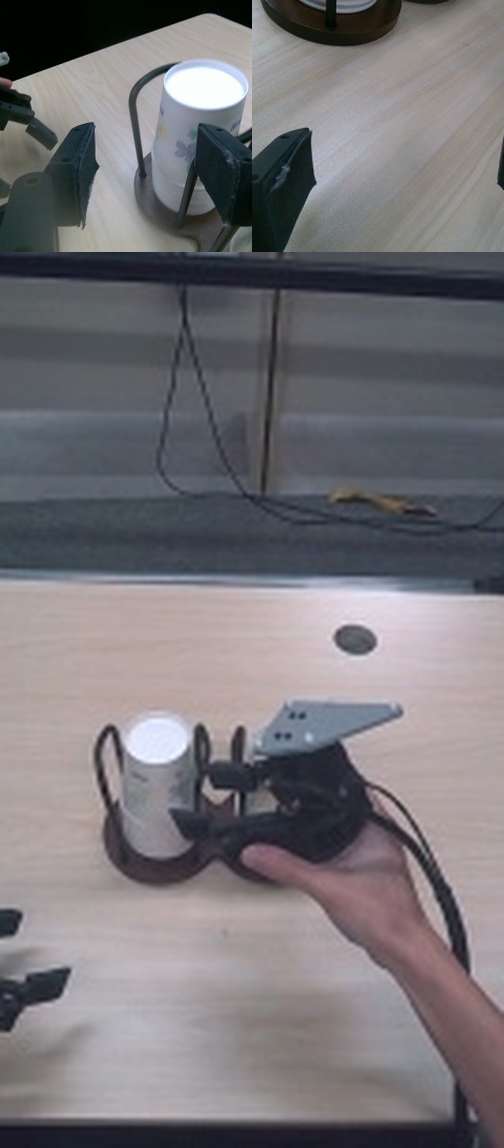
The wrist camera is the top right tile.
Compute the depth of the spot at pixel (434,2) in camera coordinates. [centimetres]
Somewhere near 24.1 centimetres.
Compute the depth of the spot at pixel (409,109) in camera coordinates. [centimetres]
Somewhere near 16.7 centimetres.
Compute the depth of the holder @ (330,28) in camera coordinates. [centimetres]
Somewhere near 17.5 centimetres.
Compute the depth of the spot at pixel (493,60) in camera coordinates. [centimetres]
Somewhere near 21.6 centimetres.
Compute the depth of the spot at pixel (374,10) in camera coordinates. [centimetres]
Somewhere near 19.6 centimetres.
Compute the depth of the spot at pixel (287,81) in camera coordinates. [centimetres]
Somewhere near 15.8 centimetres.
